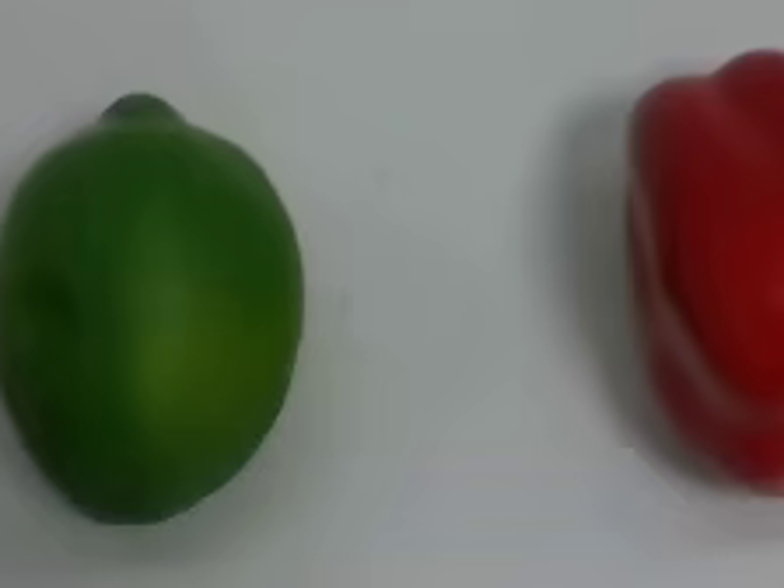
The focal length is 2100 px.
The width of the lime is 6.8 cm.
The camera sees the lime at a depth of 41.1 cm.
